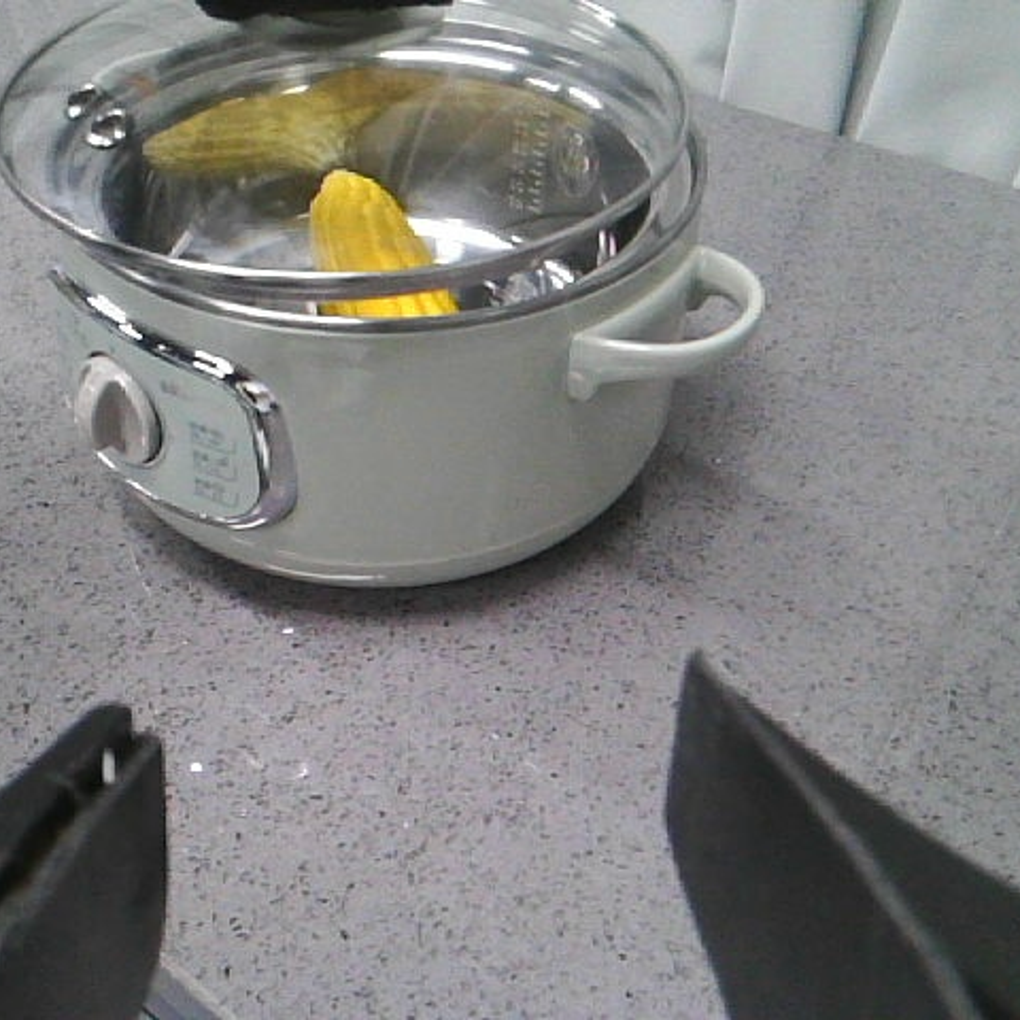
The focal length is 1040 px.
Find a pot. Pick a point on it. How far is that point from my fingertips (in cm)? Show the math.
Where the fingertips would meet: pixel (417, 772), depth ≈ 11.7 cm
Pot: pixel (419, 457), depth ≈ 33.5 cm
Forward = object depth - fingertip depth = 33.5 - 11.7 = 21.8 cm
Right of the fingertips ≈ 0.6 cm
Down from the fingertips ≈ -4.1 cm
Distance = sqrt(forward^2 + right^2 + down^2) = sqrt(21.8^2 + 0.6^2 + (-4.1)^2) = 22.2 cm
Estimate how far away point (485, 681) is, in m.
0.38
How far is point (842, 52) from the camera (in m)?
0.66
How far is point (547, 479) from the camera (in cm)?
36.2
